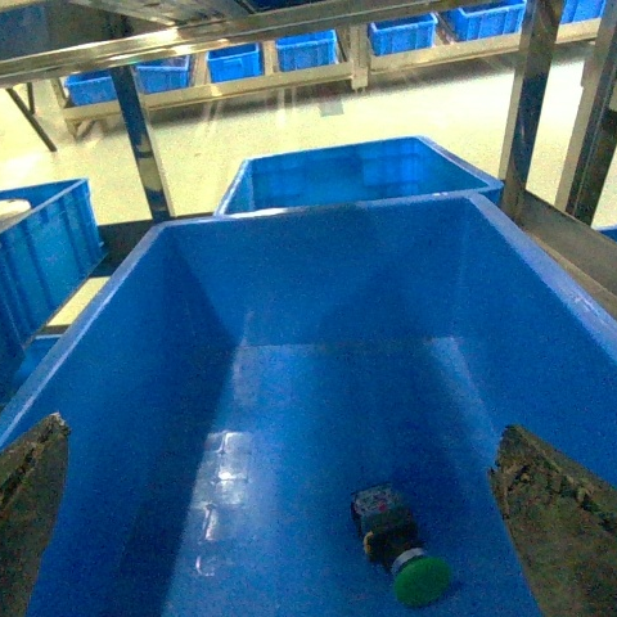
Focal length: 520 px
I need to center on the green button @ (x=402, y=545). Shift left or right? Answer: Right.
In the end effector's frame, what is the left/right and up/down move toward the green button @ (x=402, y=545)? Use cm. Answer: 10.2 cm to the right; 23.2 cm down.
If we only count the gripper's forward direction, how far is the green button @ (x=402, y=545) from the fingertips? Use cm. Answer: 14.6 cm.
